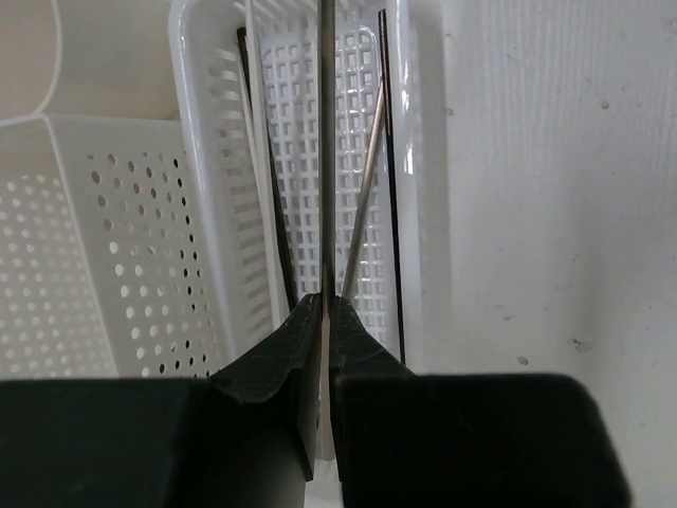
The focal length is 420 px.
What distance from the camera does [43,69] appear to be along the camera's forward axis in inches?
8.18

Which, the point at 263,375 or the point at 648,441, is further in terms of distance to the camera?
the point at 648,441

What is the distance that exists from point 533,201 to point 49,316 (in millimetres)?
281

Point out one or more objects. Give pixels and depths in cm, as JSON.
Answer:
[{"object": "white basket", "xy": [298, 159], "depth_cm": 21.5}, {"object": "white box", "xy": [116, 254], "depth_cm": 16.1}]

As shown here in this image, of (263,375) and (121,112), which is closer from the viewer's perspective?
(263,375)

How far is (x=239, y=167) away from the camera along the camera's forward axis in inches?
8.48

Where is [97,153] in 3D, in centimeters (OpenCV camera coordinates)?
(-9.2, -4.0, 15.5)

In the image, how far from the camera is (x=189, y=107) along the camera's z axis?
19.0 cm

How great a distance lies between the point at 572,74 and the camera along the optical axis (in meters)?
0.172

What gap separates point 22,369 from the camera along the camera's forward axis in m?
0.237

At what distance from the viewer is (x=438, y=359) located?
22.4 cm

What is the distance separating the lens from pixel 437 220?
205mm

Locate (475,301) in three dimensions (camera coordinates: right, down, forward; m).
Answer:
(0.068, 0.021, 0.210)

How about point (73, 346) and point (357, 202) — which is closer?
point (357, 202)

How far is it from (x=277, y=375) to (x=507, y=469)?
0.056m

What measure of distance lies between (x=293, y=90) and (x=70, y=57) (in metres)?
0.095

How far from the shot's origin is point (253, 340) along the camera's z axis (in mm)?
230

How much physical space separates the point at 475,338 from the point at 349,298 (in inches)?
2.72
